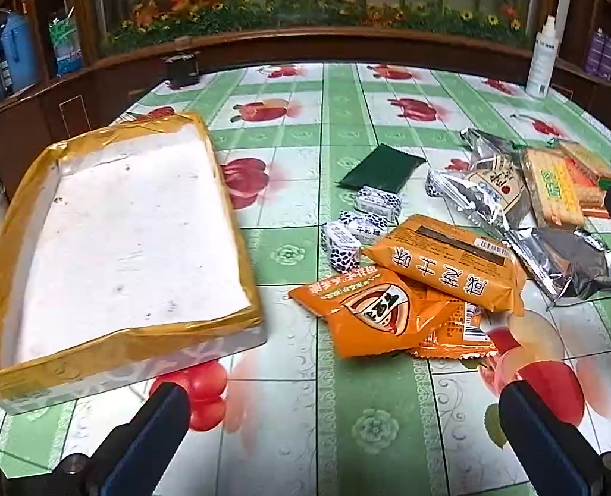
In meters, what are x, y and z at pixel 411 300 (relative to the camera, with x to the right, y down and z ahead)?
(0.054, 0.026, 0.179)

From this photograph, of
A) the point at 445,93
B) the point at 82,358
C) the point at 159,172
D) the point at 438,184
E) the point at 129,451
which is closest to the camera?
the point at 129,451

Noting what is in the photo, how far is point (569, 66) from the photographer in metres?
1.104

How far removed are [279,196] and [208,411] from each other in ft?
0.624

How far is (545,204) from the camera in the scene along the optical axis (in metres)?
0.259

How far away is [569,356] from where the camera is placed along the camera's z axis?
176 millimetres

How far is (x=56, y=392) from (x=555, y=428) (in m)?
0.228

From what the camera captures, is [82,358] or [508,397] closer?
[508,397]

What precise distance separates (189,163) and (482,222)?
0.278 m

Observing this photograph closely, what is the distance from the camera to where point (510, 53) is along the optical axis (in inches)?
44.04

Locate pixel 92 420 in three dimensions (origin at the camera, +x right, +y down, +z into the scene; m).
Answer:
(-0.122, 0.092, 0.163)

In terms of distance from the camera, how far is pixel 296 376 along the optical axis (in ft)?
0.604

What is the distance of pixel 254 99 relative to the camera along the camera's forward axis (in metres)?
0.510

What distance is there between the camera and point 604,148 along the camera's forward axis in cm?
41.5

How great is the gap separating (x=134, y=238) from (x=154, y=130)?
0.163 metres

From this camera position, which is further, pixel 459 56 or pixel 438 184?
pixel 459 56

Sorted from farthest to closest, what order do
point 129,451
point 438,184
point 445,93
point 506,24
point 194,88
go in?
point 506,24 > point 194,88 > point 445,93 > point 438,184 > point 129,451

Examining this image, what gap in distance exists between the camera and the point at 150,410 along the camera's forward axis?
0.293 feet

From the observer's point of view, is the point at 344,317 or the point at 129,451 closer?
the point at 129,451

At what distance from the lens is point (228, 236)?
0.268m

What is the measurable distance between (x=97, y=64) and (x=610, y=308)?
5.314ft

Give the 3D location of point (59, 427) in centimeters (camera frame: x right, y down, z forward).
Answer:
(-14.6, 9.8, 15.7)

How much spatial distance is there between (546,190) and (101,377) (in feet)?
1.164
